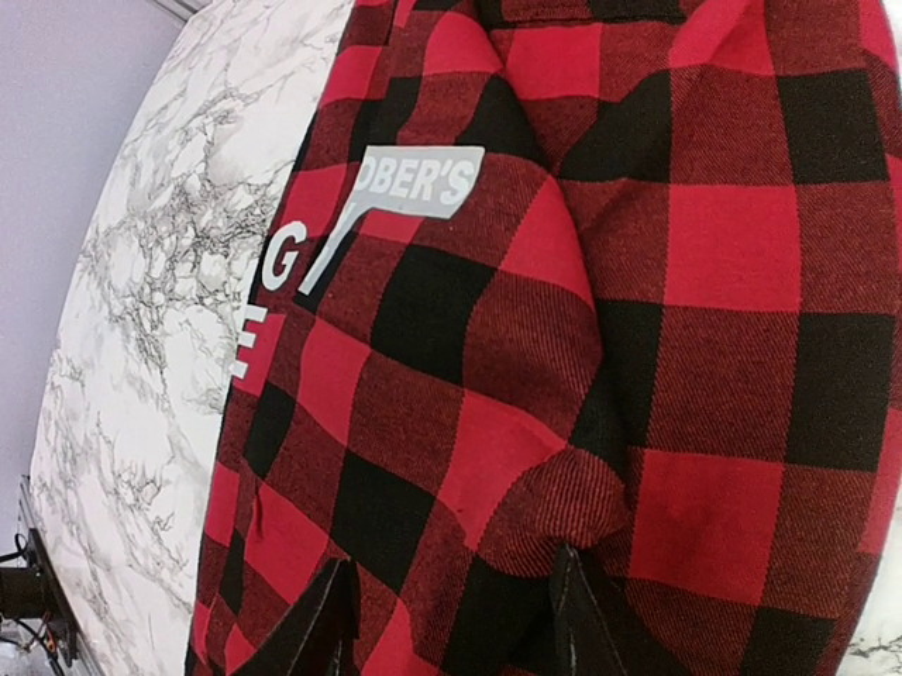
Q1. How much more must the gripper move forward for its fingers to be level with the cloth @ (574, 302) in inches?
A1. 2.1

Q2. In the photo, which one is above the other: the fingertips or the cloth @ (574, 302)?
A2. the cloth @ (574, 302)

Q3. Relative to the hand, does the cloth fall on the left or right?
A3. right

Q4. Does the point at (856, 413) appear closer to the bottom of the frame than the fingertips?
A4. no

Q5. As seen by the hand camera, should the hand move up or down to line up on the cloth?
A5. up

